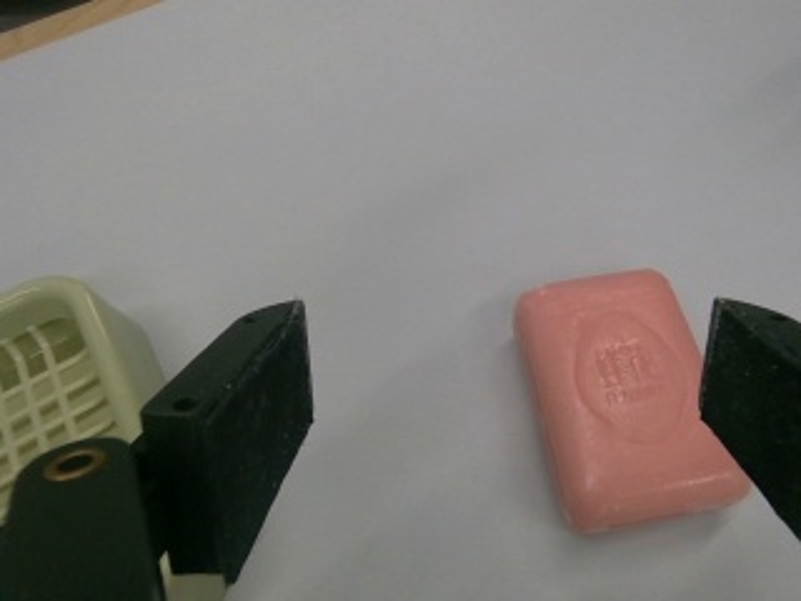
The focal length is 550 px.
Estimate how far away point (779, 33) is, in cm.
29.0
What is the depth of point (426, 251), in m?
0.223
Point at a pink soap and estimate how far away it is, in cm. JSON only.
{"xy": [644, 464], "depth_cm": 15.0}
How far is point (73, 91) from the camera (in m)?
0.284
